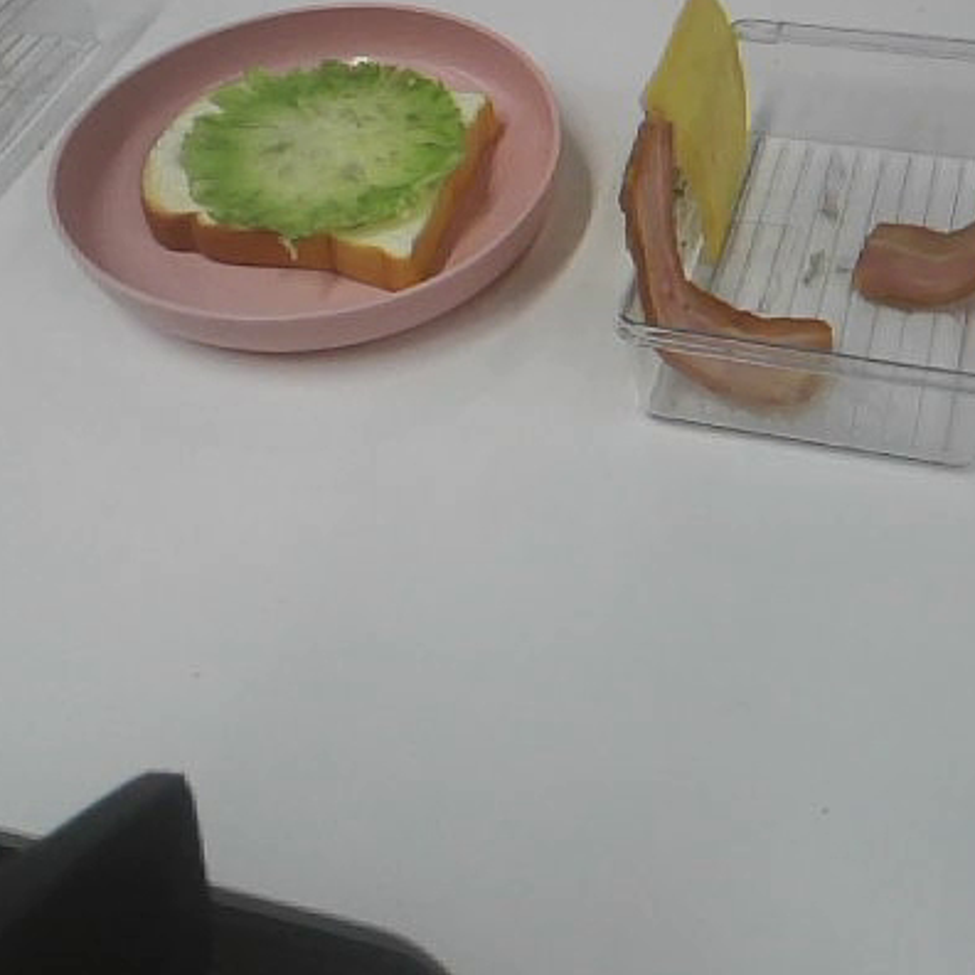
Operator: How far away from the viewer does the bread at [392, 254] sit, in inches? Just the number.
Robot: 18.2
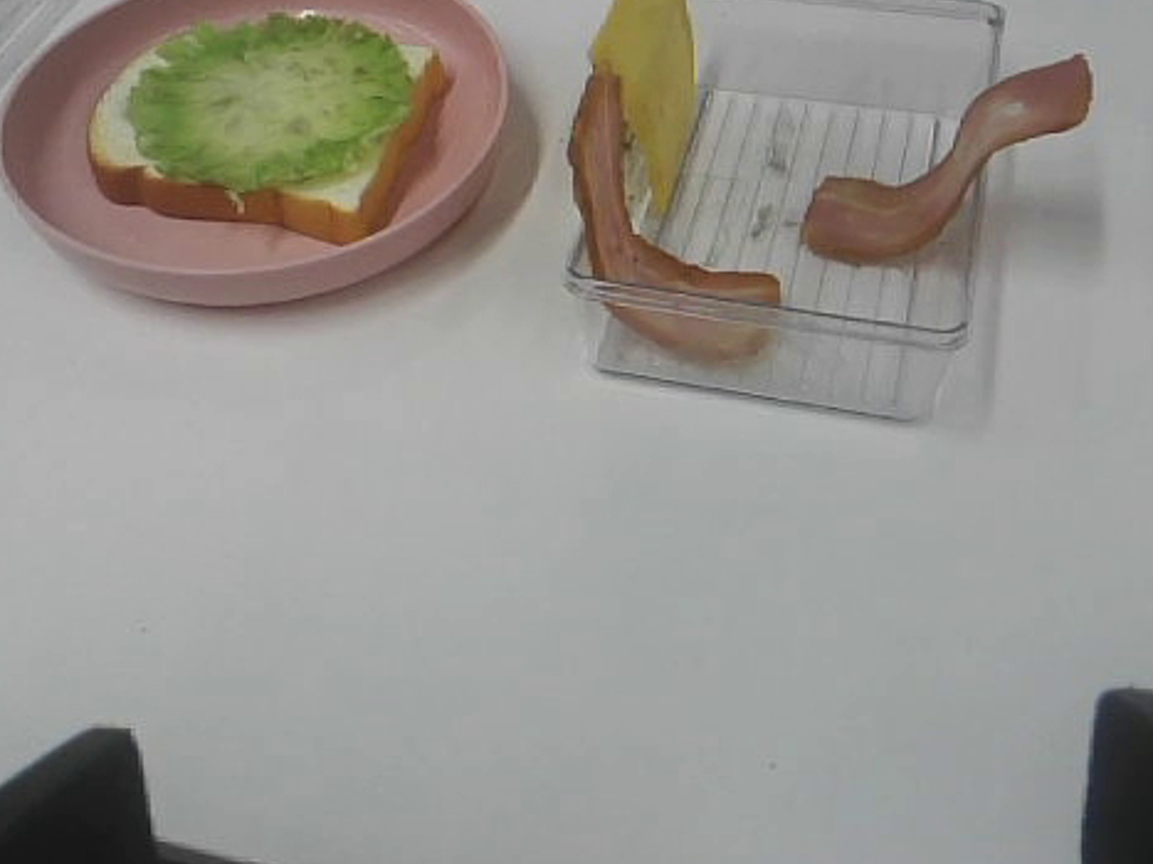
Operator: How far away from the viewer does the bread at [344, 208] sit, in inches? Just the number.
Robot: 18.2
